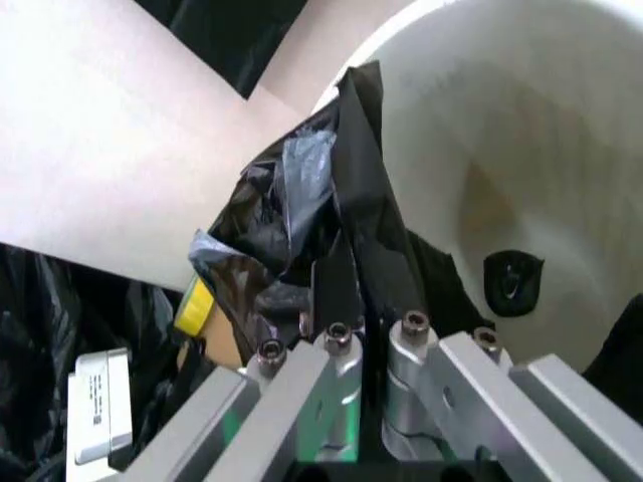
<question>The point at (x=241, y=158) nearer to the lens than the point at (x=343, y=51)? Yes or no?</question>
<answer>No</answer>
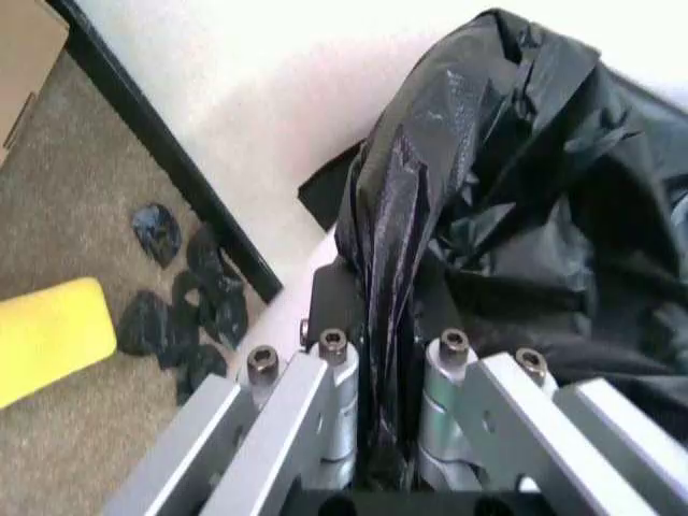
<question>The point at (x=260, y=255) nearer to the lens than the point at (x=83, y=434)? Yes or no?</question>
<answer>No</answer>
